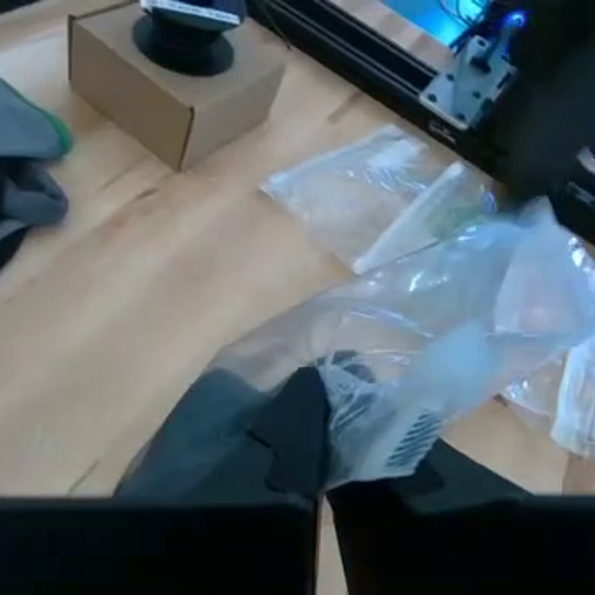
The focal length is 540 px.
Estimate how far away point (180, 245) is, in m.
0.32
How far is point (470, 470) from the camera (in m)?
0.06
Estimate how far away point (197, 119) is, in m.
0.33
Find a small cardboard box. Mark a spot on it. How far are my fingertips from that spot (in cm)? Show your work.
Where the fingertips would meet: at (324, 395), depth: about 11.0 cm
Small cardboard box: at (184, 113), depth: about 32.6 cm
Forward = object depth - fingertip depth = 32.6 - 11.0 = 21.6 cm
Right of the fingertips: about -6.5 cm
Down from the fingertips: about -13.4 cm
Total distance = sqrt(forward^2 + right^2 + down^2) = sqrt(21.6^2 + (-6.5)^2 + (-13.4)^2) = 26.2 cm
